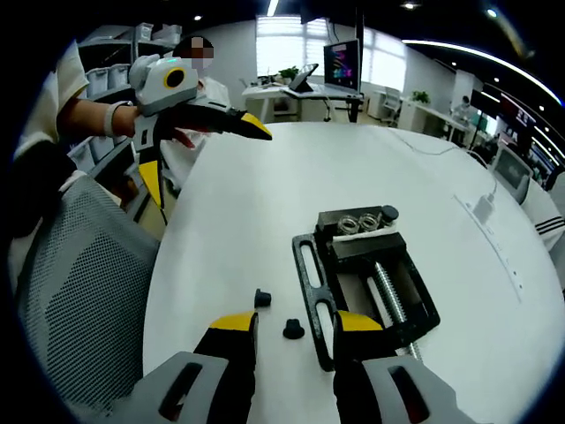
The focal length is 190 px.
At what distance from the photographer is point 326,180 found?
1.032 feet

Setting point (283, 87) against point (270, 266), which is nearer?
point (270, 266)

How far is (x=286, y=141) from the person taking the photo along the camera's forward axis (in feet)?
1.444

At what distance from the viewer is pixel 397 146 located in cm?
46.7

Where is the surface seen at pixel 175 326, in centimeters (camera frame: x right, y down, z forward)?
(-11.9, 10.3, 14.2)

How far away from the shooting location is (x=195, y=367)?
0.050 m

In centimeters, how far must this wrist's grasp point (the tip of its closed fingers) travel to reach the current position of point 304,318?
4.2

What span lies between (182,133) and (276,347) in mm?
297

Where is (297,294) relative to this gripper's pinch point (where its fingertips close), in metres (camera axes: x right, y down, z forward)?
(0.002, 0.007, 0.050)

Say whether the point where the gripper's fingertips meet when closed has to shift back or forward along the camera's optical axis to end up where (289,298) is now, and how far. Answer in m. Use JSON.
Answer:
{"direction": "forward", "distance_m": 0.047}

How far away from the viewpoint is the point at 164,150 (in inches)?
22.45

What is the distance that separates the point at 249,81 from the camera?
3.171 metres

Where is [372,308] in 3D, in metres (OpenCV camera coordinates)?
(0.069, 0.072, 0.139)

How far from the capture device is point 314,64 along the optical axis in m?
0.530

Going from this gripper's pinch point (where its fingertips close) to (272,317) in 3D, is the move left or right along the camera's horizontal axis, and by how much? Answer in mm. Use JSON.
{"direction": "left", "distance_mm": 23}

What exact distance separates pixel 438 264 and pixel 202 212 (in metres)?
0.344

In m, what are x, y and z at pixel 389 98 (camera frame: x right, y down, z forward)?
(2.093, -2.716, 2.945)

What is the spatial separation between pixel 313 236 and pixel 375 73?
476.1 cm

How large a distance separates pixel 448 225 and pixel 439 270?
11.1cm

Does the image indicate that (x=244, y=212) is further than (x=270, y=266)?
Yes

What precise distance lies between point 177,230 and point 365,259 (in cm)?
24.3

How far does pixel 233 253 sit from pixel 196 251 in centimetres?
5.1

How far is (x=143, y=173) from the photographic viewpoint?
126 mm

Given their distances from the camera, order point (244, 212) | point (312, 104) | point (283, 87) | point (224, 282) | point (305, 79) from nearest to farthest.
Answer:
point (224, 282)
point (244, 212)
point (305, 79)
point (283, 87)
point (312, 104)

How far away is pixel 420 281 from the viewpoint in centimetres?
17.0

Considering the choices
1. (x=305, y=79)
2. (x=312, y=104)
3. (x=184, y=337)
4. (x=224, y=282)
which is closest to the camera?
(x=184, y=337)

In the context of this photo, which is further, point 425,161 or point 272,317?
point 425,161
